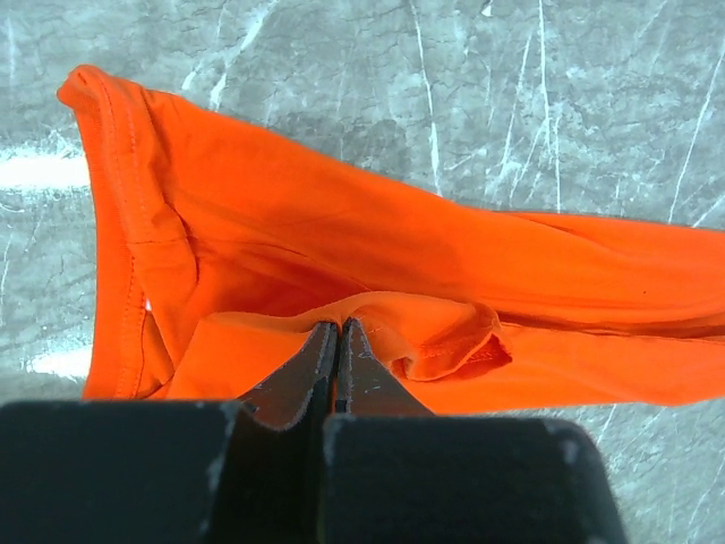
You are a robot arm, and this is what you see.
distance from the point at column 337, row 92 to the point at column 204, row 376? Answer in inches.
7.2 inches
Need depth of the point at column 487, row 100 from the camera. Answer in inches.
12.2 inches
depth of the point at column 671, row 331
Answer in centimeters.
42.4 centimeters
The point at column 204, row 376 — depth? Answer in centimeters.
23.2 centimeters
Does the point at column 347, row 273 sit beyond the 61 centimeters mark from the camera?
No
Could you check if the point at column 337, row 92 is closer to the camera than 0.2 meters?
No
